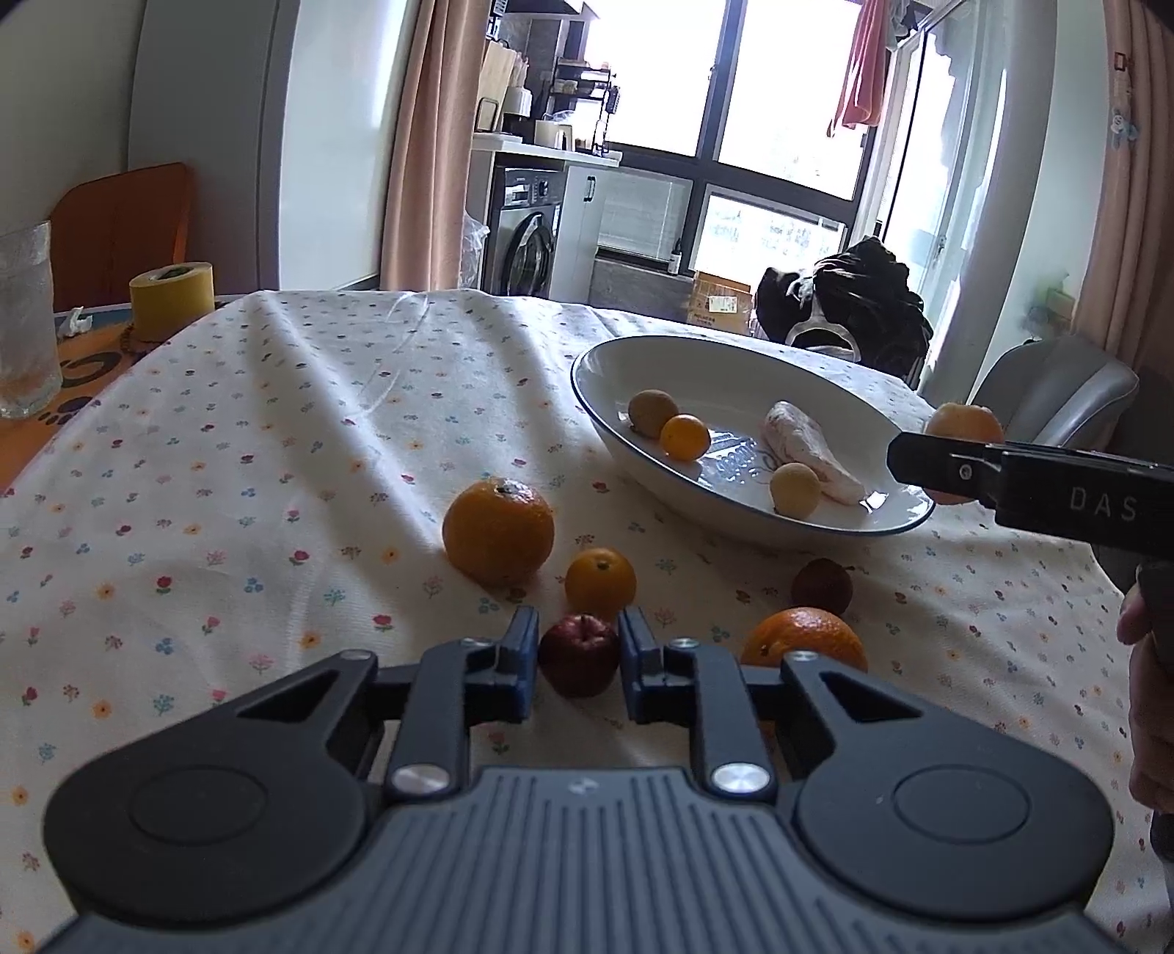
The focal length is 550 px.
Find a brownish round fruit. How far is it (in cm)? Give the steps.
Position in the image: (499, 525)
Edges: (454, 498), (541, 563)
Span in the image = sqrt((541 - 454)^2 + (563 - 498)^2) = 109 px
Physical span ≈ 3.8 cm
Depth = focal length * physical span / span in the image = 550 * 3.8 / 109 = 19.2 cm
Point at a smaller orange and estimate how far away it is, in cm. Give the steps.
Position in the image: (601, 577)
Edges: (566, 575), (635, 591)
Span in the image = sqrt((635 - 566)^2 + (591 - 575)^2) = 71 px
Physical span ≈ 2.4 cm
Depth = focal length * physical span / span in the image = 550 * 2.4 / 71 = 18.6 cm
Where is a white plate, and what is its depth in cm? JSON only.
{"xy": [727, 385], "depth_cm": 34.6}
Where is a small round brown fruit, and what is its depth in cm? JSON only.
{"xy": [821, 584], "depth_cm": 20.1}
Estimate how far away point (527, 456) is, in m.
0.272
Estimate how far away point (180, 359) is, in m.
0.287
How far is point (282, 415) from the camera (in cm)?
25.8
